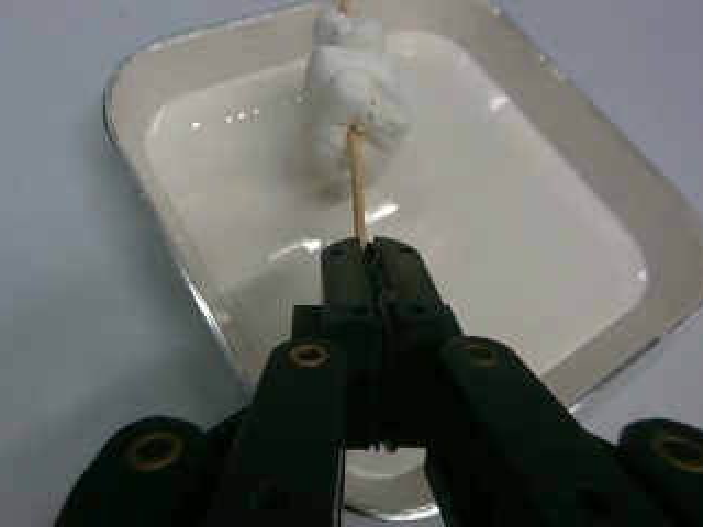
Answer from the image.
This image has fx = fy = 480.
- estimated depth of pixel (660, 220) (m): 0.164
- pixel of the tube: Not found
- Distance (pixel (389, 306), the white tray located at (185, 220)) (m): 0.082
